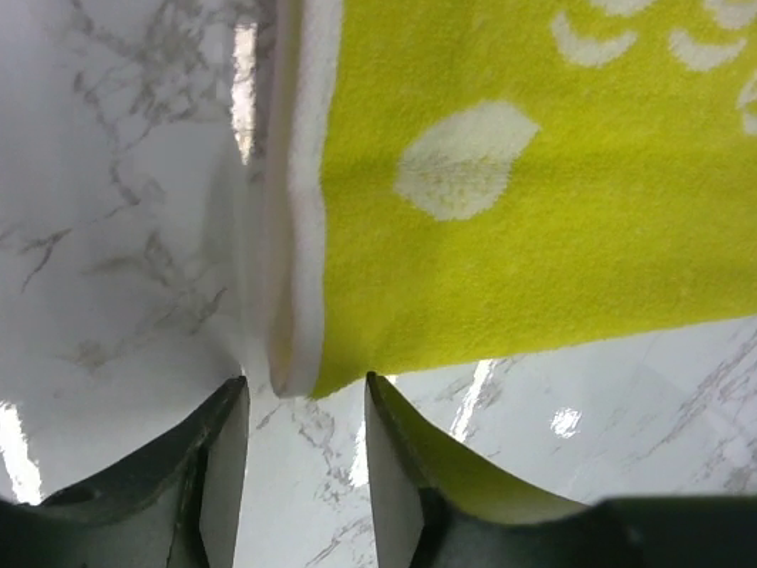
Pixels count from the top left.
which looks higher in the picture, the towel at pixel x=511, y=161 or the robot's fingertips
the towel at pixel x=511, y=161

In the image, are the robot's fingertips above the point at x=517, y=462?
yes

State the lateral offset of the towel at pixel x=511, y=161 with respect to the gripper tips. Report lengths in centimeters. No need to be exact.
right: 5 cm

